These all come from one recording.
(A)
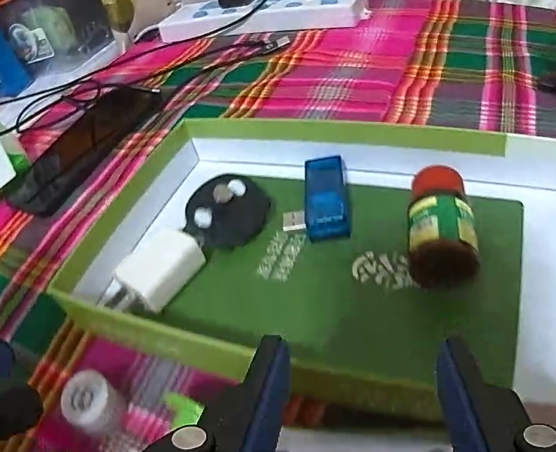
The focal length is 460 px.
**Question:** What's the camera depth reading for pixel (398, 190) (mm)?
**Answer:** 252 mm

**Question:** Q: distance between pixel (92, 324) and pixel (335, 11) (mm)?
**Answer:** 385 mm

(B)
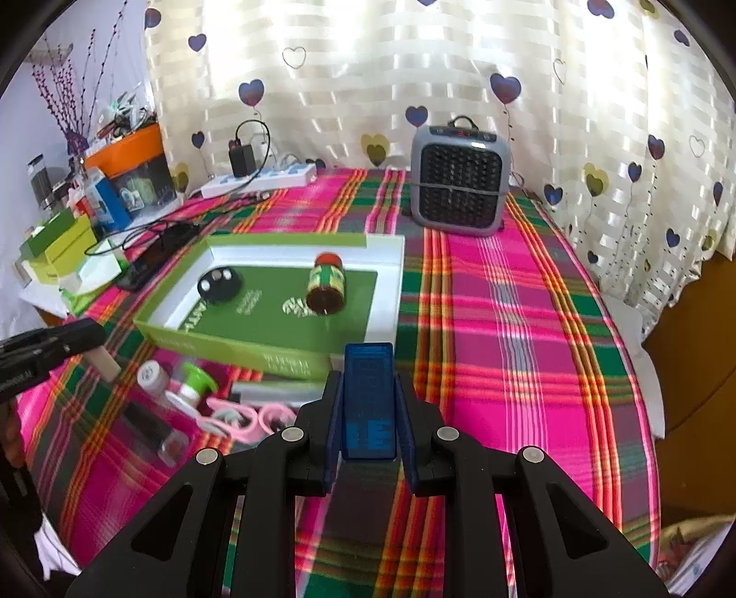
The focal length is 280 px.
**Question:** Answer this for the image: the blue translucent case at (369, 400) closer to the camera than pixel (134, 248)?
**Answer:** yes

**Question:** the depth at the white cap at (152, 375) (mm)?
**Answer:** 181 mm

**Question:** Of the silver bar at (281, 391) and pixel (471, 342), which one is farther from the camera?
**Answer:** pixel (471, 342)

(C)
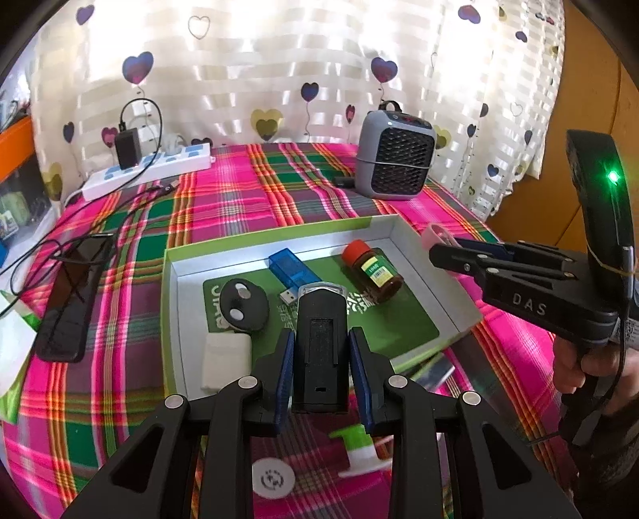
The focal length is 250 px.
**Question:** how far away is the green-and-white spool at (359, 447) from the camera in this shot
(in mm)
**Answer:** 114 mm

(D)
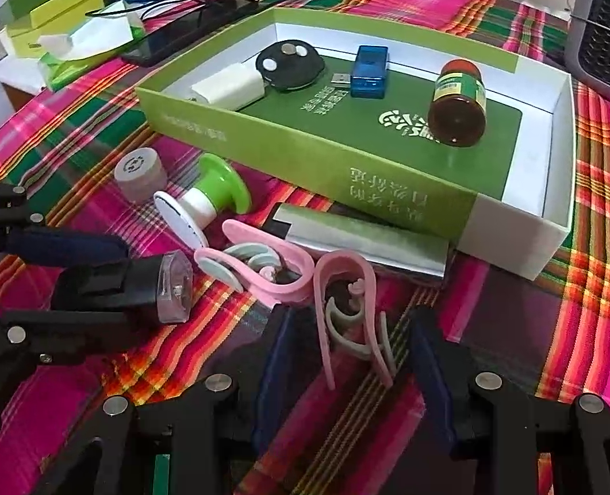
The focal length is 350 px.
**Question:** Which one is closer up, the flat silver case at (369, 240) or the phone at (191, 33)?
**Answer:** the flat silver case

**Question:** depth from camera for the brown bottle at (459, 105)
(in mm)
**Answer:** 153 mm

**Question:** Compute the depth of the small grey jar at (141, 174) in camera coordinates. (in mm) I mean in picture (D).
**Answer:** 165 mm

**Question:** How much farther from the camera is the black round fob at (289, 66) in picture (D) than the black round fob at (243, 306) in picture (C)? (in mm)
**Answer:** 40 mm

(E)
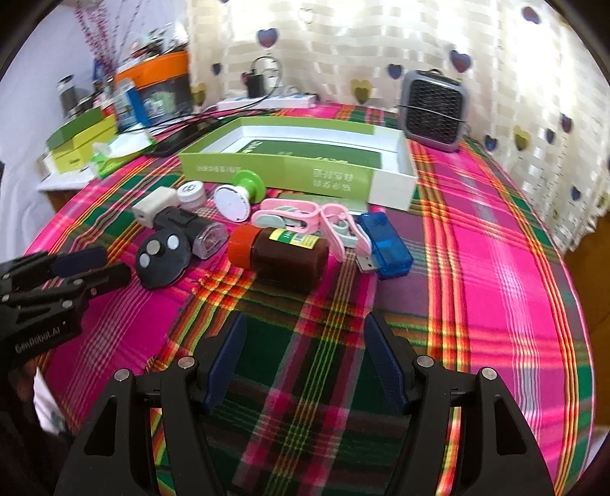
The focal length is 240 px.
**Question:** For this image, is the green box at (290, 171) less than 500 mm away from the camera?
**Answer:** yes

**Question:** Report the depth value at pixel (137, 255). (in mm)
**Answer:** 139 mm

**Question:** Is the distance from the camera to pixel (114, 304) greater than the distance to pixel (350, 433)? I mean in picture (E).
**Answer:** yes

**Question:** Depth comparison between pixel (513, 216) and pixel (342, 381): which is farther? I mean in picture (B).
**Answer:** pixel (513, 216)

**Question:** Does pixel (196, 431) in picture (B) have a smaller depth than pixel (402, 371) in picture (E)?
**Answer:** no

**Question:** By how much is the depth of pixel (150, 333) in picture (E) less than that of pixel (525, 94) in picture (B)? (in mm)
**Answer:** 228 mm

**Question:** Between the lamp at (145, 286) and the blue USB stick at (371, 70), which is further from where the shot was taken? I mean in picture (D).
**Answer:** the blue USB stick

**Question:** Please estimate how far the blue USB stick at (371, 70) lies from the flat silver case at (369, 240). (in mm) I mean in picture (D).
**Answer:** 127 mm

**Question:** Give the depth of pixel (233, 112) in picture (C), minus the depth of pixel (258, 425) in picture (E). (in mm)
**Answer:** 305 mm

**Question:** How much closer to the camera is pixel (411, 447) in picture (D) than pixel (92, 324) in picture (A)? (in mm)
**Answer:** 117 mm

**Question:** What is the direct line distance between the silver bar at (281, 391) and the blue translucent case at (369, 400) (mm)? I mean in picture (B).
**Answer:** 96 mm

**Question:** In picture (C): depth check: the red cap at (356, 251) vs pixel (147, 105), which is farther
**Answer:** pixel (147, 105)

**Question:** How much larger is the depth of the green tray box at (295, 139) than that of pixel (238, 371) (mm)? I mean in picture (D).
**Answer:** 55 mm

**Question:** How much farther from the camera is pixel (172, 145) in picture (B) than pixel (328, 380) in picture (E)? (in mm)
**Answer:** 339 mm

